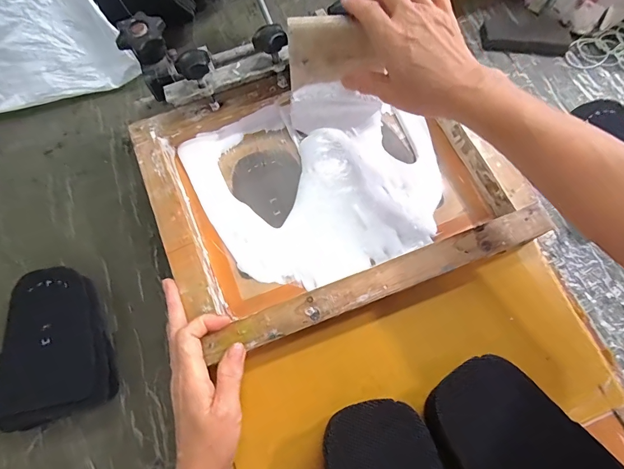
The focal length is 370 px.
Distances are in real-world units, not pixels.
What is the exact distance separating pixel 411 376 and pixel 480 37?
18.49 inches

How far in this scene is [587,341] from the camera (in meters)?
0.343

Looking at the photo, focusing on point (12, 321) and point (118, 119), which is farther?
point (118, 119)

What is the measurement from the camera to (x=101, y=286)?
42.3cm

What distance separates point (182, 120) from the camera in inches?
15.64

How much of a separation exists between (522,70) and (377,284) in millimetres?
387

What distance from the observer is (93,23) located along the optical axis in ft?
1.548

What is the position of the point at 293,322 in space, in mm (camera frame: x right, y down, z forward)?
(-17, 79, 330)

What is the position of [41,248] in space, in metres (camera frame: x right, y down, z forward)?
(-0.327, 0.017, 0.443)

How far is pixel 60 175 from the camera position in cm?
47.6

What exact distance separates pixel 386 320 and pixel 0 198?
0.501 m

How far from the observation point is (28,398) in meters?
0.354

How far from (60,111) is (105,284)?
0.892ft

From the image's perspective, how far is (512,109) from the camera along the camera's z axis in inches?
10.53

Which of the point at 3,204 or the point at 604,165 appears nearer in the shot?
the point at 604,165

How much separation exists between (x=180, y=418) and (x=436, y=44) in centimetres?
36.0

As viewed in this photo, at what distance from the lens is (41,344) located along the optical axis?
0.371m

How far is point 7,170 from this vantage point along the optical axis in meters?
0.482

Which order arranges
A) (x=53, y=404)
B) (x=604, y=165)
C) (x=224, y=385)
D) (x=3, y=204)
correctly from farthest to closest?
(x=3, y=204) → (x=53, y=404) → (x=224, y=385) → (x=604, y=165)

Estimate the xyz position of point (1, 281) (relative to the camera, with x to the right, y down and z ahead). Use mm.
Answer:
(-366, 56, 432)

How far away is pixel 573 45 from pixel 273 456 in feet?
2.072

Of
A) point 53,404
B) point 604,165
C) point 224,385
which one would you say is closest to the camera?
point 604,165

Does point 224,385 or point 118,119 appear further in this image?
point 118,119
